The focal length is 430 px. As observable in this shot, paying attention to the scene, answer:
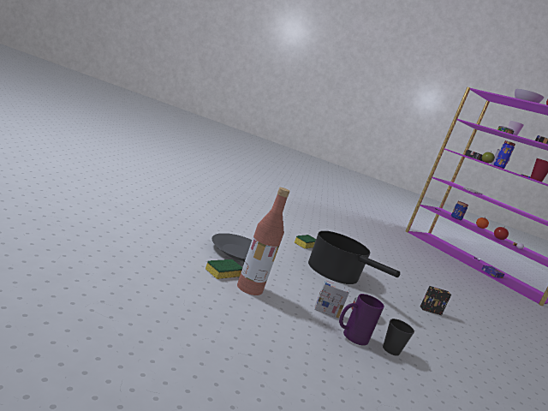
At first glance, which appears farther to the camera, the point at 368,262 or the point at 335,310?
the point at 368,262

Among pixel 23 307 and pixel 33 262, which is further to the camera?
pixel 33 262

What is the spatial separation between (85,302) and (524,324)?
5.369ft

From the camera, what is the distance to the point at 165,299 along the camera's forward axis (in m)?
1.016

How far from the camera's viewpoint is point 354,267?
146.2 centimetres

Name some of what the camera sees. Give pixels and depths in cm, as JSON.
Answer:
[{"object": "pot", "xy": [341, 260], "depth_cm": 144.6}, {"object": "sponge", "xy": [305, 241], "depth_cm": 168.5}, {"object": "cup", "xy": [397, 336], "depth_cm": 108.7}, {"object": "bottle", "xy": [264, 247], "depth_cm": 113.9}]

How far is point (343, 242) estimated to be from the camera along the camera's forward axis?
1631 millimetres

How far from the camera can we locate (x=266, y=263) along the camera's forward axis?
1155 millimetres

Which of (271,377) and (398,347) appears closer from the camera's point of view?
(271,377)

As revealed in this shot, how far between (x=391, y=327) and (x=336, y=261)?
1.261 ft

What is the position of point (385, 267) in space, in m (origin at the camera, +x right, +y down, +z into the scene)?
(0.357, 0.198, 1.350)

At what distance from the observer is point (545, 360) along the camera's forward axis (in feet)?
4.591

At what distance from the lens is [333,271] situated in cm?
145.9

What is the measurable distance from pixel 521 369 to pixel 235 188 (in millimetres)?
1487

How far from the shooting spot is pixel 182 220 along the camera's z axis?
61.04 inches

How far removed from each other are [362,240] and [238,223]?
0.708 metres

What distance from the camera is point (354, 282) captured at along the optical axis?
1503 mm

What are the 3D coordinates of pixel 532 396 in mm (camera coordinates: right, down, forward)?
(705, 520, 1135)
